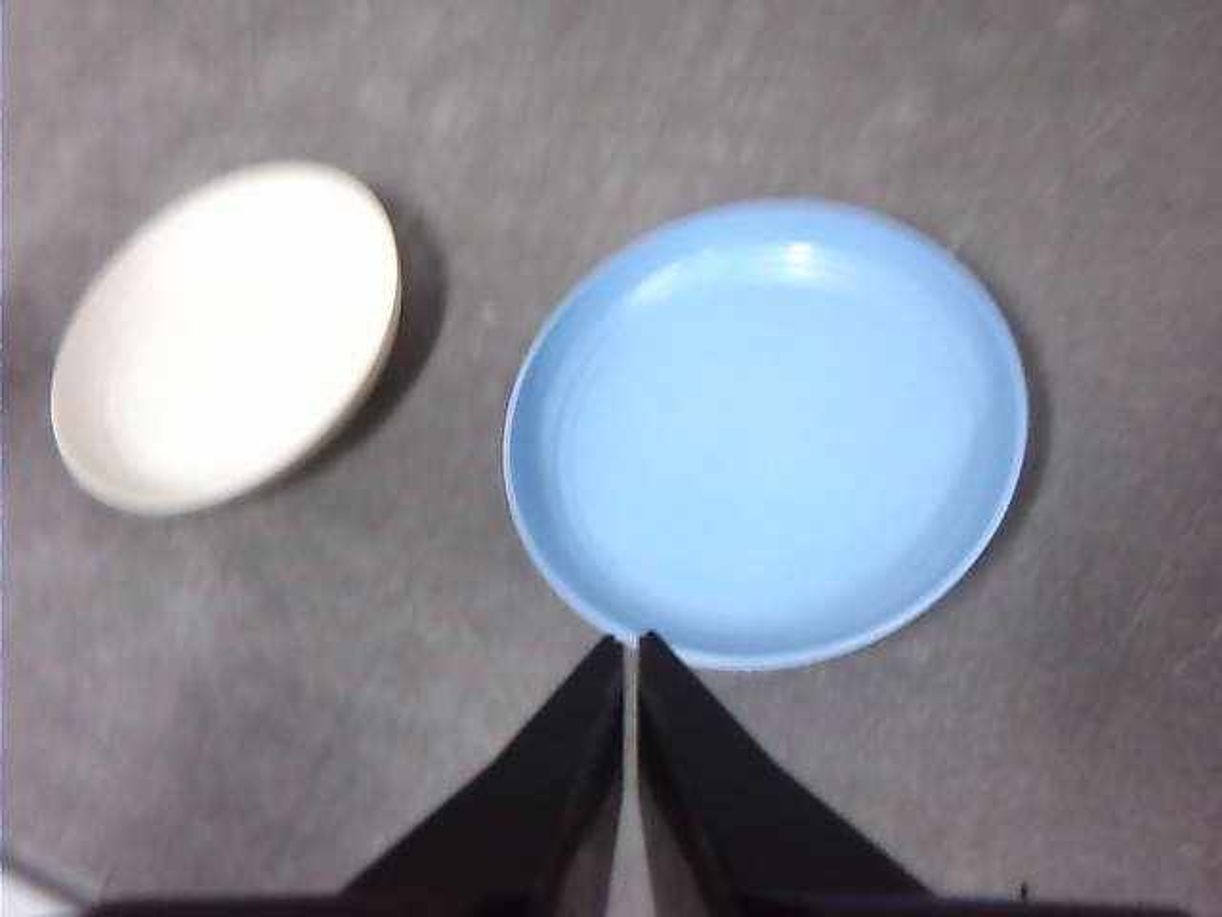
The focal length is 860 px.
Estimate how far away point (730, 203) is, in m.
0.41
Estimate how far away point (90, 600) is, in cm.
41.6
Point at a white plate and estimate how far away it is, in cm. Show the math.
Pixel: (231, 333)
Edge pixels: (82, 485), (371, 196)
Size in pixels = √((371 - 82)² + (485 - 196)²) = 409 px
Actual size ≈ 19.6 cm
Depth = focal length · actual size / size in pixels = 860 · 19.6 / 409 = 41.2 cm
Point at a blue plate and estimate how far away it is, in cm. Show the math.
Pixel: (766, 425)
Edge pixels: (505, 434), (1024, 434)
Size in pixels = 1024 - 505 = 519 px
Actual size ≈ 19.6 cm
Depth = focal length · actual size / size in pixels = 860 · 19.6 / 519 = 32.5 cm
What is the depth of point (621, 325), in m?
0.38
